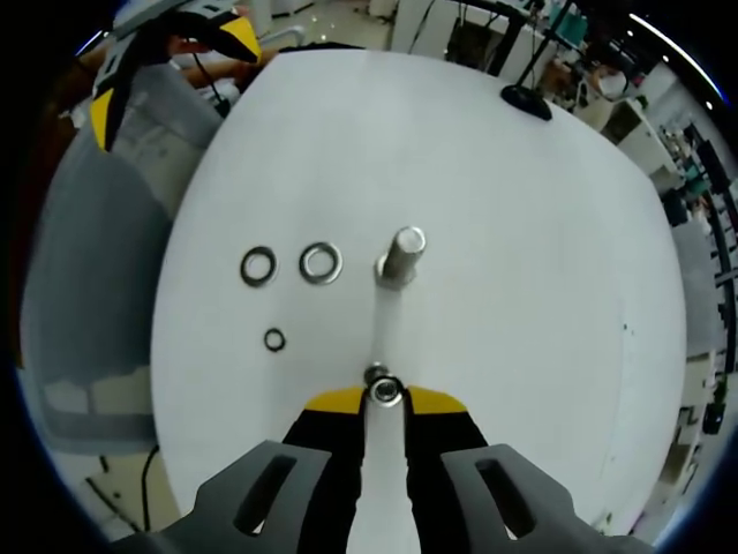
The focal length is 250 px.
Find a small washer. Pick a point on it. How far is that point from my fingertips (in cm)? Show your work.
Where the fingertips would meet: pixel (384, 394), depth: about 12.5 cm
Small washer: pixel (314, 277), depth: about 19.1 cm
Ahead = object depth - fingertip depth = 19.1 - 12.5 = 6.6 cm
Right of the fingertips: about -5.4 cm
Down from the fingertips: about -6.5 cm
Distance = sqrt(ahead^2 + right^2 + down^2) = sqrt(6.6^2 + (-5.4)^2 + (-6.5)^2) = 10.7 cm
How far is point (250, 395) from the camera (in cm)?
16.4
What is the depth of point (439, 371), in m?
0.181
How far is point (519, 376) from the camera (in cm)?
18.4
